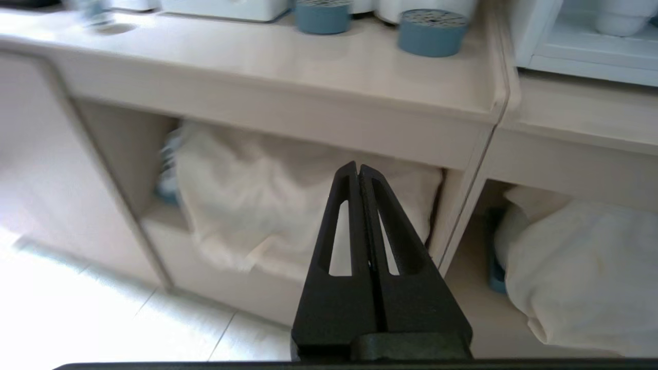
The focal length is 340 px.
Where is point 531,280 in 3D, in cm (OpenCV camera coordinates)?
(42.9, 19.6, 69.6)

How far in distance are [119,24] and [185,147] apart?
315mm

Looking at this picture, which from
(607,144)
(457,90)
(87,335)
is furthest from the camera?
(87,335)

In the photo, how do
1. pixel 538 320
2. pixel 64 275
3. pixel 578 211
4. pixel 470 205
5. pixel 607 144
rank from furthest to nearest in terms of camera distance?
pixel 64 275
pixel 538 320
pixel 578 211
pixel 470 205
pixel 607 144

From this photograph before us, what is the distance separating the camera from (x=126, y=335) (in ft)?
3.51

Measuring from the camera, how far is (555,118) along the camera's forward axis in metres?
0.43

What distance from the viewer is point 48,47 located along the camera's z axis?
0.62 metres

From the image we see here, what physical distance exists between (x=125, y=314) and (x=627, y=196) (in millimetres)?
1341

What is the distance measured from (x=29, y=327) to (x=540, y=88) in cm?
154.2

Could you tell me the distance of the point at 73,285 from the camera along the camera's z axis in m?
1.19

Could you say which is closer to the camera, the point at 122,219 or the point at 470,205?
the point at 470,205

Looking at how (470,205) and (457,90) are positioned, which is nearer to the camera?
(457,90)

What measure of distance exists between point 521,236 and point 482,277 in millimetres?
167

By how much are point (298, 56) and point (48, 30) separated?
52.3 cm

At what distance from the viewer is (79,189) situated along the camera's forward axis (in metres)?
0.92

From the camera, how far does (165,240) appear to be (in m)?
0.97

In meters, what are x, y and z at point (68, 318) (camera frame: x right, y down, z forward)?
(-0.860, 0.437, 1.107)

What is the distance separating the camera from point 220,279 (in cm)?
101.5

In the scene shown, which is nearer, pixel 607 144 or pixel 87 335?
pixel 607 144

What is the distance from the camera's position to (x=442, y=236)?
2.009 feet

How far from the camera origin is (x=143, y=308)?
113.5 centimetres

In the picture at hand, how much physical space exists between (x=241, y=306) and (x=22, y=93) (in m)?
0.79

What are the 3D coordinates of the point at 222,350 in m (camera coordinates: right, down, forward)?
(-0.328, 0.511, 1.043)
